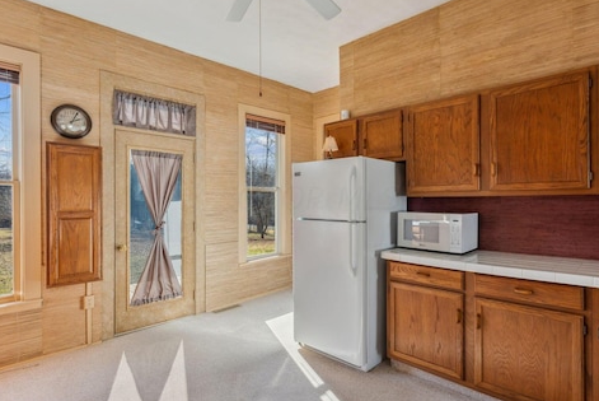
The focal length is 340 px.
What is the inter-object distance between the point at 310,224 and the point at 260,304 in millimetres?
1911

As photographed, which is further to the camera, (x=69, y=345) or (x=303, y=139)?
(x=303, y=139)

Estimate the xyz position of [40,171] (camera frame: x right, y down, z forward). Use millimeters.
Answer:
(-2166, -248, 2992)

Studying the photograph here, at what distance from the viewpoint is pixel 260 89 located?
15.0ft

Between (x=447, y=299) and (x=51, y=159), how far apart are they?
3348 mm

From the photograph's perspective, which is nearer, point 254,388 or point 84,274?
point 254,388

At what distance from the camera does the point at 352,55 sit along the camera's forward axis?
3506 mm

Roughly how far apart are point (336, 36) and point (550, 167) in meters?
2.30

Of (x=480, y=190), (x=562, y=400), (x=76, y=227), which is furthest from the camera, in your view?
(x=76, y=227)

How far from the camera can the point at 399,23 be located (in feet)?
10.2

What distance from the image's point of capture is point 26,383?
8.64ft

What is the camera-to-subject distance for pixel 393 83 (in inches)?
125

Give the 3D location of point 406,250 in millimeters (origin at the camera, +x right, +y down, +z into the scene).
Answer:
(886, 406, 2761)

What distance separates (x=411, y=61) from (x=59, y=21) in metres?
3.14

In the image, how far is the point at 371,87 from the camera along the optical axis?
11.0 feet

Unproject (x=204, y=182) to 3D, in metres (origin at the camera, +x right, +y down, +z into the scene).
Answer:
(-1.10, -0.21, 4.05)

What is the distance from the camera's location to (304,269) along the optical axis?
3.02m

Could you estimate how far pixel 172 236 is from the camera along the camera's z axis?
389cm

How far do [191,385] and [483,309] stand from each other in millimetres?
2128

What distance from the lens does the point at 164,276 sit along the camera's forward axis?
12.6 feet

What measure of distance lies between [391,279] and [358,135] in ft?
4.61

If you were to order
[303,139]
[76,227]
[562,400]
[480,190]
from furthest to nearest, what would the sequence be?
[303,139] → [76,227] → [480,190] → [562,400]

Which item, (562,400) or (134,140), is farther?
(134,140)
